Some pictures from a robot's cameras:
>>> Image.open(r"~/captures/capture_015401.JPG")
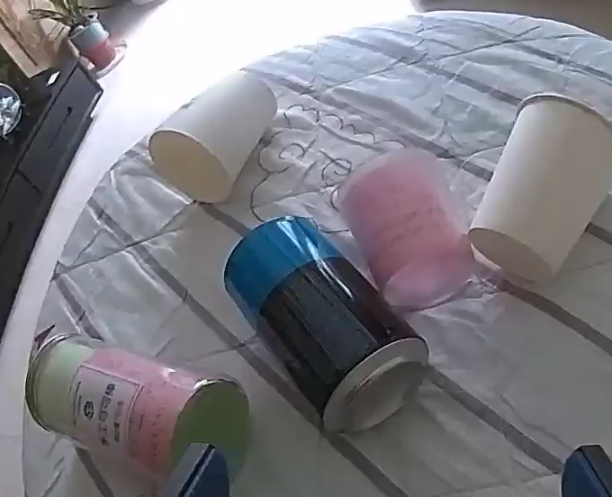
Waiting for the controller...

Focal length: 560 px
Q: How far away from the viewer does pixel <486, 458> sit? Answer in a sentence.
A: In this image, the depth of pixel <486, 458> is roughly 24.7 cm.
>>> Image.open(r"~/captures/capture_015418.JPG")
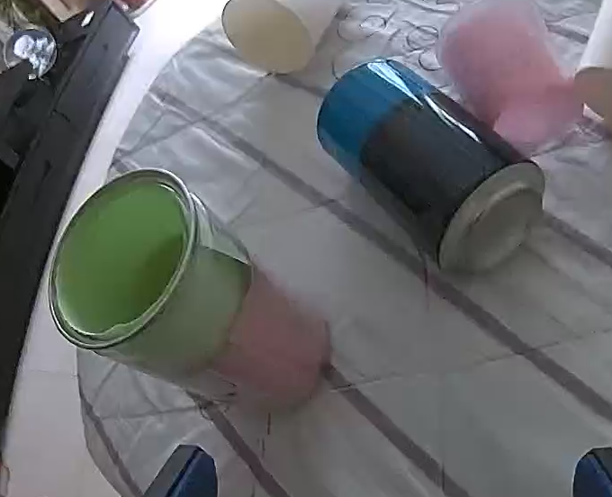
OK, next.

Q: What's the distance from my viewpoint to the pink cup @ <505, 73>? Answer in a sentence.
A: The range from the camera to the pink cup @ <505, 73> is 25.1 cm.
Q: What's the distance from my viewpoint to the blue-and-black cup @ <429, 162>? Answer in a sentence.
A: The z-distance from the camera to the blue-and-black cup @ <429, 162> is 23.4 cm.
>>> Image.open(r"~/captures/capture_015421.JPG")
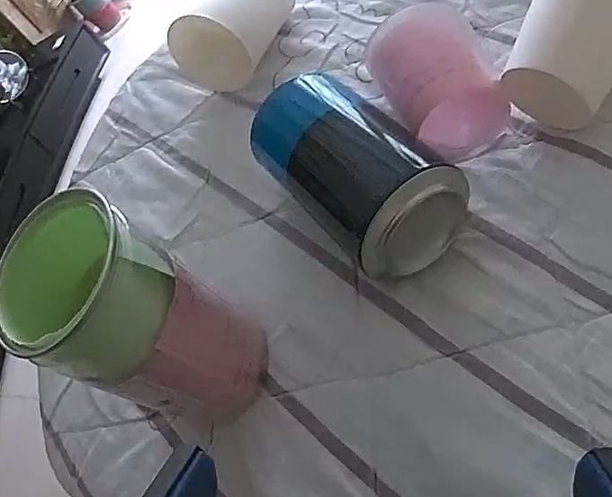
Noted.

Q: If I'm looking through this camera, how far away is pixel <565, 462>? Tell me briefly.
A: The camera depth at pixel <565, 462> is 19.8 cm.
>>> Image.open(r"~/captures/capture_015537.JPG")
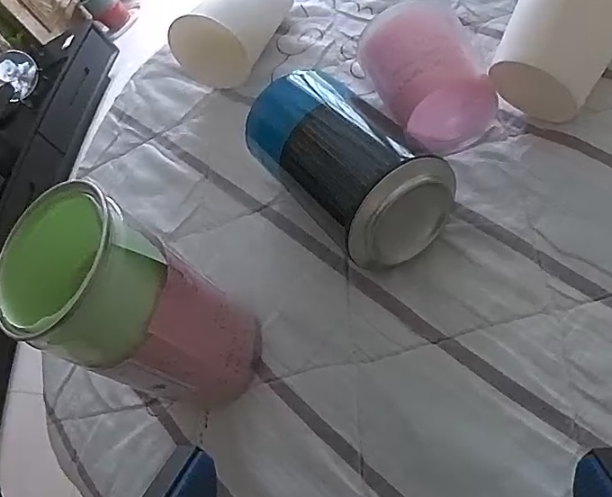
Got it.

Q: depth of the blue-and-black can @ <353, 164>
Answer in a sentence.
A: The range from the camera to the blue-and-black can @ <353, 164> is 24.7 cm.
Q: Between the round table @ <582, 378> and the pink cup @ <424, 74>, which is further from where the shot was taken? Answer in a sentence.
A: Of the pink cup @ <424, 74> and the round table @ <582, 378>, the more remote from the camera is the pink cup.
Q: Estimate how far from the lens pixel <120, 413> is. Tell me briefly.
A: Pixel <120, 413> sits 31.2 cm from the camera.
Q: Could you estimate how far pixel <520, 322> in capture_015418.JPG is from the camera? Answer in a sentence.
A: Relative to the camera, pixel <520, 322> in capture_015418.JPG sits at a depth of 24.0 cm.
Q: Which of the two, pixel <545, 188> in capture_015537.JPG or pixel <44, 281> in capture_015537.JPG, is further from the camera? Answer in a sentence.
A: Comparing pixel <545, 188> in capture_015537.JPG with pixel <44, 281> in capture_015537.JPG, the object at greater depth is pixel <545, 188> in capture_015537.JPG.
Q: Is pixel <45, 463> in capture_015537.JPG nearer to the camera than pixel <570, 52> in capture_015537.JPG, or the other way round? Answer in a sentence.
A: Of pixel <570, 52> in capture_015537.JPG and pixel <45, 463> in capture_015537.JPG, the lower depth value goes to pixel <570, 52> in capture_015537.JPG.
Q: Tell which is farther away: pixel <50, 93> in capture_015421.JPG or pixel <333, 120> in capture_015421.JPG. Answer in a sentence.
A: Of pixel <50, 93> in capture_015421.JPG and pixel <333, 120> in capture_015421.JPG, the more distant from the viewpoint is pixel <50, 93> in capture_015421.JPG.
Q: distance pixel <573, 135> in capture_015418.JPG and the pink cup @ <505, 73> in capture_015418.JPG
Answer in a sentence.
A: The distance from pixel <573, 135> in capture_015418.JPG to the pink cup @ <505, 73> in capture_015418.JPG is 5.7 cm.
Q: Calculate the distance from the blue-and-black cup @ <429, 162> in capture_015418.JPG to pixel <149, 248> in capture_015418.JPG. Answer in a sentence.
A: distance from the blue-and-black cup @ <429, 162> in capture_015418.JPG to pixel <149, 248> in capture_015418.JPG is roughly 12.1 cm
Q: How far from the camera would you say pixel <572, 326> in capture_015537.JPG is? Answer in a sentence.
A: Measured from the camera, pixel <572, 326> in capture_015537.JPG is 22.4 cm away.
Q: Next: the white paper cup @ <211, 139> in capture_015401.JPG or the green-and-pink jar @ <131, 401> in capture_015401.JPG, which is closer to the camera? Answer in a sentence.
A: Comparing the white paper cup @ <211, 139> in capture_015401.JPG and the green-and-pink jar @ <131, 401> in capture_015401.JPG, the smaller distance from the camera belongs to the green-and-pink jar.
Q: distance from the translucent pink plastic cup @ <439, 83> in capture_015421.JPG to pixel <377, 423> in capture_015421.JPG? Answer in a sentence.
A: The actual distance between the translucent pink plastic cup @ <439, 83> in capture_015421.JPG and pixel <377, 423> in capture_015421.JPG is close to 16.6 cm.
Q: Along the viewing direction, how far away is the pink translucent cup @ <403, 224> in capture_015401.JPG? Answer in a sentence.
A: The distance from the camera to the pink translucent cup @ <403, 224> in capture_015401.JPG comes out to 28.1 cm.
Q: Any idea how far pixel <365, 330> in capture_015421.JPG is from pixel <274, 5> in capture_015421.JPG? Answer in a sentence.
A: The real-world distance between pixel <365, 330> in capture_015421.JPG and pixel <274, 5> in capture_015421.JPG is approximately 25.5 cm.
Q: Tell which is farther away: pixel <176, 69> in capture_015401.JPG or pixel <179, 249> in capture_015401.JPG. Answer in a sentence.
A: When pixel <176, 69> in capture_015401.JPG and pixel <179, 249> in capture_015401.JPG are compared by camera distance, the farther is pixel <176, 69> in capture_015401.JPG.
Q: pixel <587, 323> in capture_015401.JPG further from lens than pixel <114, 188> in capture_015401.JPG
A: no
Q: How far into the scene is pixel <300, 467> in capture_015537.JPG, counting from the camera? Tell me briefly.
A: The depth of pixel <300, 467> in capture_015537.JPG is 25.0 cm.
